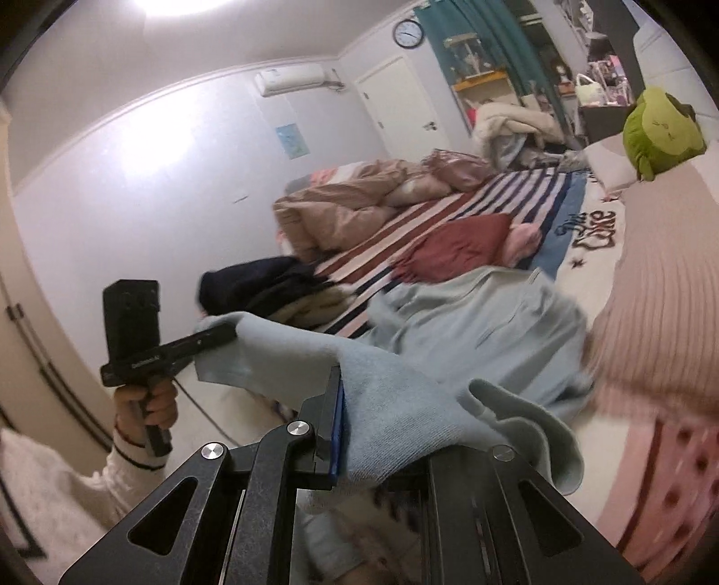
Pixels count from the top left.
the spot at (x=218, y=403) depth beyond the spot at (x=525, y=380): 46 inches.
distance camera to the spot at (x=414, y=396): 4 inches.
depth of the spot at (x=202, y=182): 82 inches.
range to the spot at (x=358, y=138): 123 inches.
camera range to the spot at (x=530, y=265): 17 inches.
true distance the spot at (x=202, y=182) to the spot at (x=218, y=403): 76 inches.
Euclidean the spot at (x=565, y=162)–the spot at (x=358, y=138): 115 inches.
